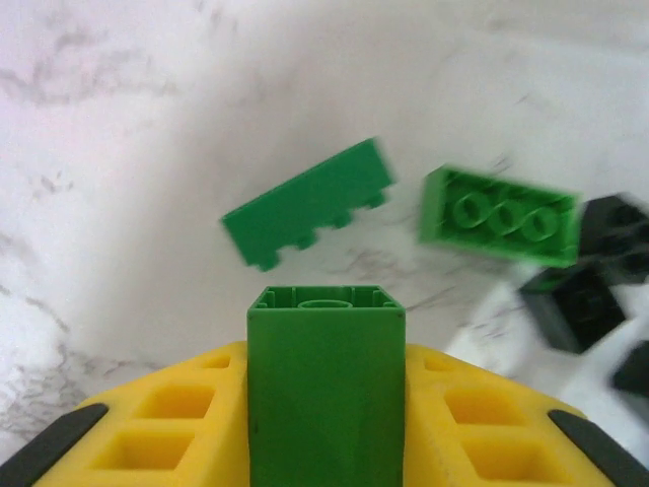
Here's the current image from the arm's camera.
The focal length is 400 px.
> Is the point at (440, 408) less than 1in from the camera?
Nope
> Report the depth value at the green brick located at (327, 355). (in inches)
3.2
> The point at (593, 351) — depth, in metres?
0.192
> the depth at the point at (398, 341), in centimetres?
8.1
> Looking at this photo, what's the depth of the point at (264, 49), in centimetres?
17.6
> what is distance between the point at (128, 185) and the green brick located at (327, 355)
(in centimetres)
12.3
